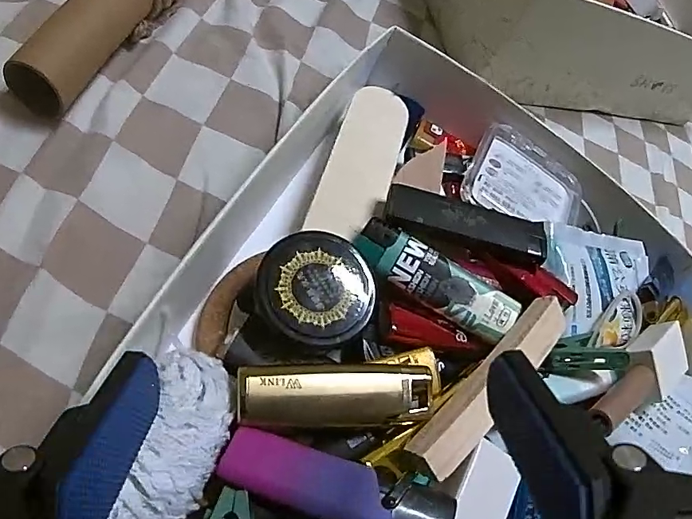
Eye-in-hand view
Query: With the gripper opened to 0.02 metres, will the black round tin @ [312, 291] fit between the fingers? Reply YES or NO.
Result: NO.
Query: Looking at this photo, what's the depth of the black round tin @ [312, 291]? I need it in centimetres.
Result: 18.2 centimetres.
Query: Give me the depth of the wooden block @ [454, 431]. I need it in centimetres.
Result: 16.2 centimetres.
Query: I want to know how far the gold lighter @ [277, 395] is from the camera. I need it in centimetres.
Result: 15.9 centimetres.
